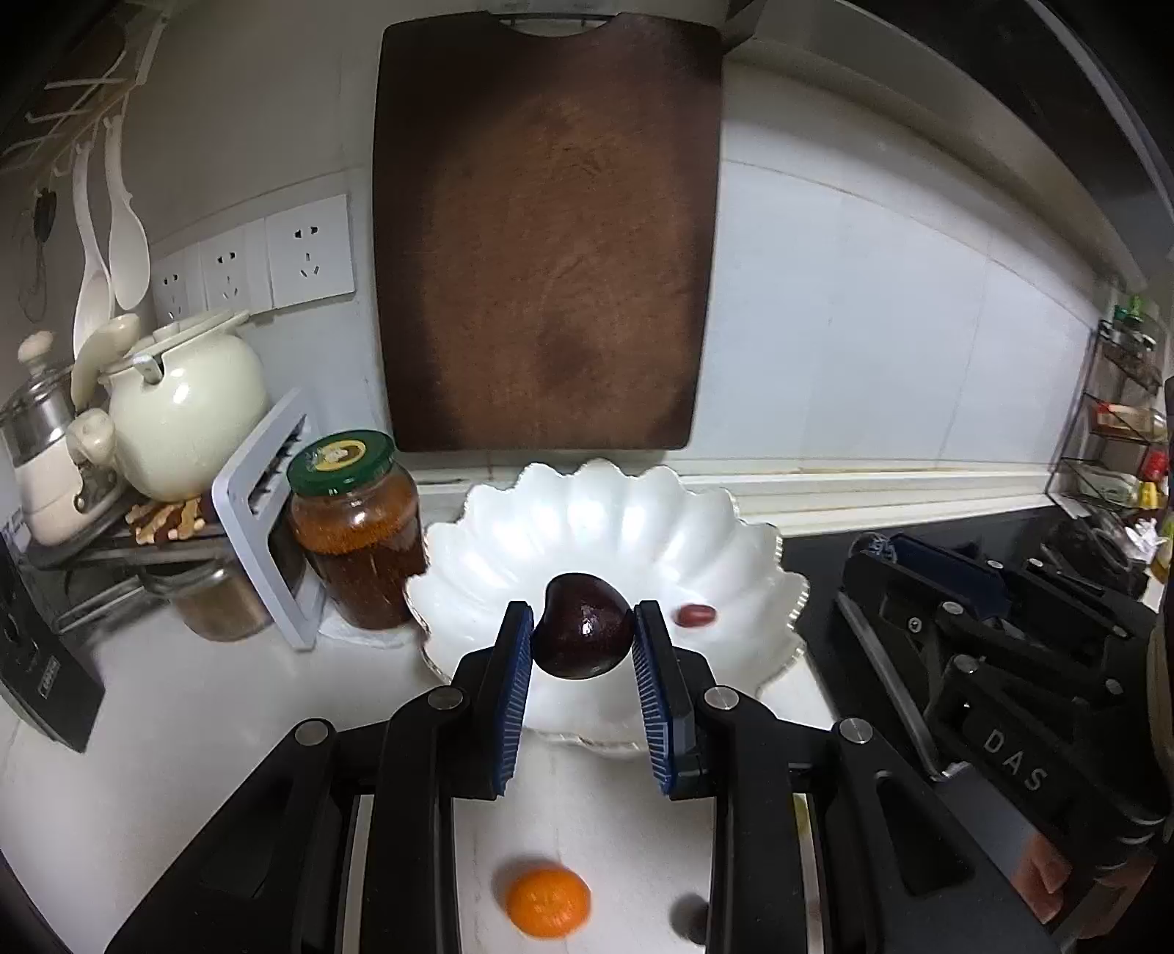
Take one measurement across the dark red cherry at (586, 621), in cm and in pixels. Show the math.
True size ≈ 2.9 cm
Opposite edges: (572, 679), (598, 578)
Apparent size = sqrt((598 - 572)^2 + (679 - 578)^2) = 104 px
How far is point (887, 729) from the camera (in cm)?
24.9
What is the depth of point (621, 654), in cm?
11.9
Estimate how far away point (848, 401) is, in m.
0.427
